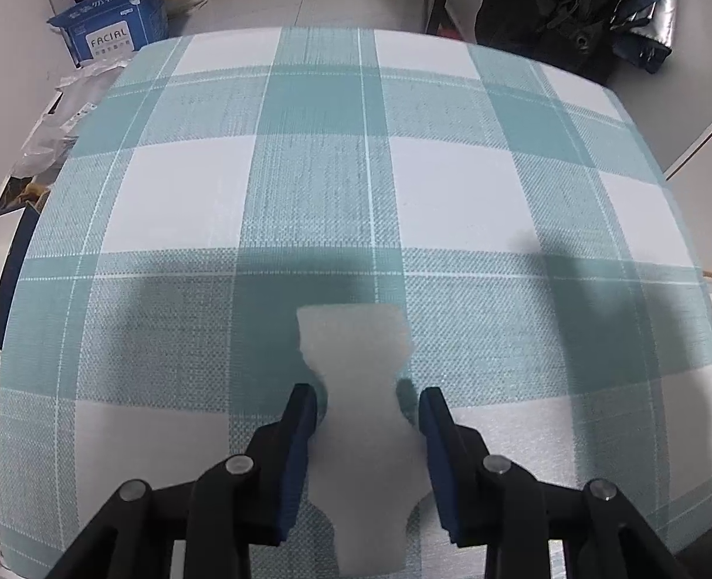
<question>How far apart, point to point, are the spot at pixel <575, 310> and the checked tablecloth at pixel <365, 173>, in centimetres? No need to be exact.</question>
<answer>~12 cm</answer>
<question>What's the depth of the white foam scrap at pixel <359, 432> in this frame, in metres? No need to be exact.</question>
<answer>0.10 m or so.</answer>
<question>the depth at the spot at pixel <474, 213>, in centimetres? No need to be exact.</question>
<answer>17 cm or so.</answer>
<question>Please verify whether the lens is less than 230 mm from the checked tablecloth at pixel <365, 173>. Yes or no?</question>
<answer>Yes.</answer>
